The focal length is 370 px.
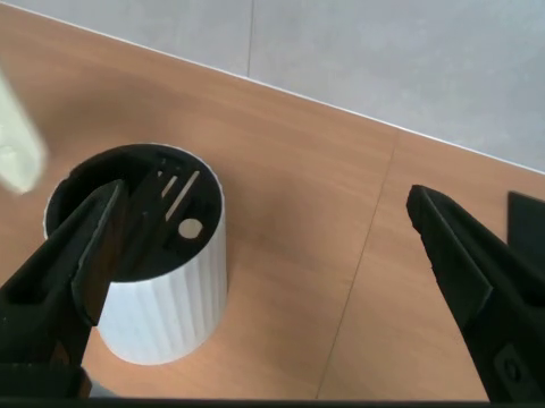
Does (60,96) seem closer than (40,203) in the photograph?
No

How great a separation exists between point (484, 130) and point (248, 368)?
529 millimetres

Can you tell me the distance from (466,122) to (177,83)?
542mm

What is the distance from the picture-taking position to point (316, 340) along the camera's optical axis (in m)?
0.45

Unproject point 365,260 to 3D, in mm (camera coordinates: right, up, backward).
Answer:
(129, -80, -540)

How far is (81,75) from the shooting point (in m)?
0.77

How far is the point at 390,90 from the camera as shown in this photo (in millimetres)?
646

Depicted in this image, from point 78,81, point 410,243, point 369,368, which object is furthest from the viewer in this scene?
point 78,81

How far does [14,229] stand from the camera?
505mm

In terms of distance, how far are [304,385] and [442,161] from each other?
0.45m

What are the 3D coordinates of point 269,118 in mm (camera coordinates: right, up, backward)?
(-8, 163, -706)

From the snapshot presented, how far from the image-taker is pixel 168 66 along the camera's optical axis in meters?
0.77

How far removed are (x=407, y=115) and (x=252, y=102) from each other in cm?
28.3

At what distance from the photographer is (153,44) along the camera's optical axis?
30.71 inches

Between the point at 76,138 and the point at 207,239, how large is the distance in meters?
0.48

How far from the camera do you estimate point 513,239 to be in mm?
595

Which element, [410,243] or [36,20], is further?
[36,20]

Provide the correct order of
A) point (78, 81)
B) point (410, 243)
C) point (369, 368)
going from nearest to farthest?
point (369, 368), point (410, 243), point (78, 81)

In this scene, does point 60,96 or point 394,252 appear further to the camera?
point 60,96

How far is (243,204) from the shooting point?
58.3 centimetres

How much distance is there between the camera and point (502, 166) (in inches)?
25.87

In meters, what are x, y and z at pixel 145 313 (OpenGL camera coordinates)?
(-0.109, -0.094, -0.309)

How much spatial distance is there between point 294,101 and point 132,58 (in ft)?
1.23
